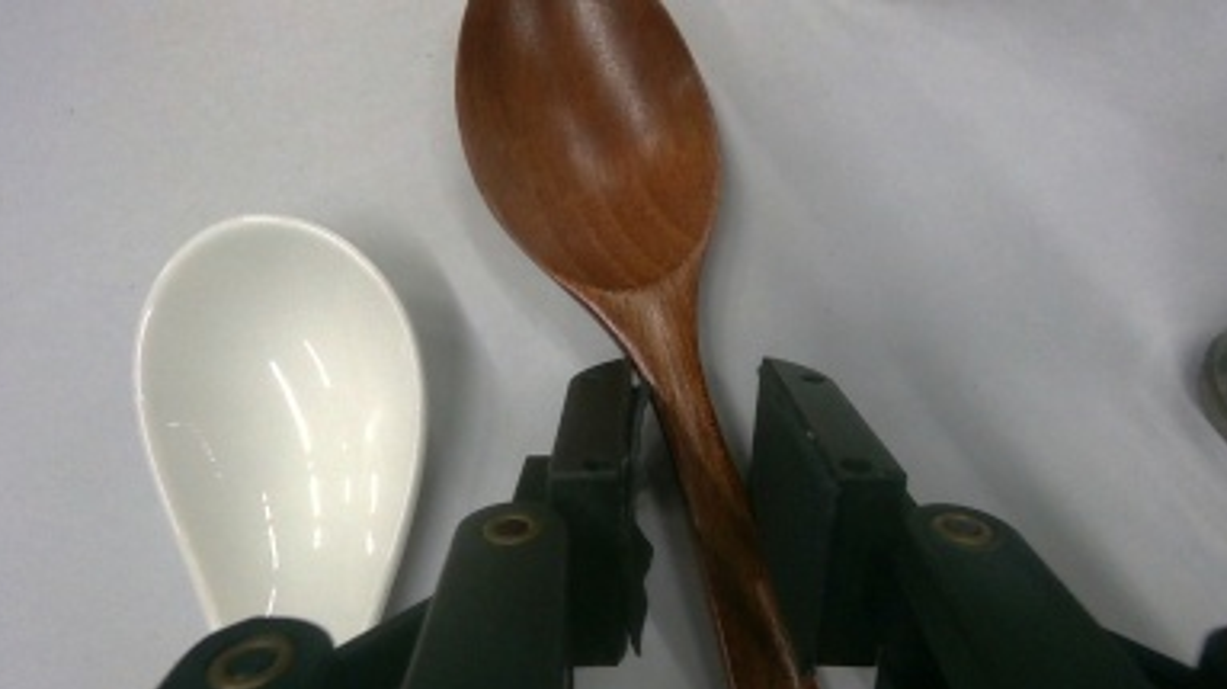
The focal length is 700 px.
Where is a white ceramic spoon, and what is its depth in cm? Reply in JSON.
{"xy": [280, 392], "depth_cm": 11.0}
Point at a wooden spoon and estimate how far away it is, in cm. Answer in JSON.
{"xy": [584, 97], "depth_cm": 9.9}
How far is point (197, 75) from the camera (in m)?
0.13
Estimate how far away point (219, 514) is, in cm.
10.9
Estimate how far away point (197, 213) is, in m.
0.13
